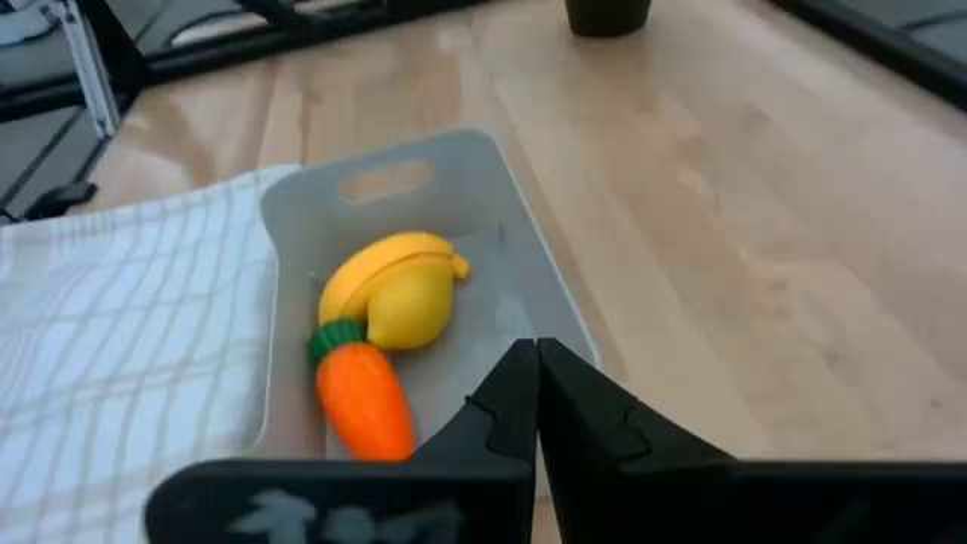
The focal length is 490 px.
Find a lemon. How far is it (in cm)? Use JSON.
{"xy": [411, 301], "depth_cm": 26.4}
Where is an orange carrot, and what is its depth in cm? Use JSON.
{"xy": [357, 383], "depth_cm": 22.9}
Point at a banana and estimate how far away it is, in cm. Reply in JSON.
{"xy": [408, 248], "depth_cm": 28.7}
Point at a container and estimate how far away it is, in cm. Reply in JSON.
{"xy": [464, 204], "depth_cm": 32.9}
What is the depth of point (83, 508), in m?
0.23
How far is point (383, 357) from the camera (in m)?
0.25
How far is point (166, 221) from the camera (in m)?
0.39
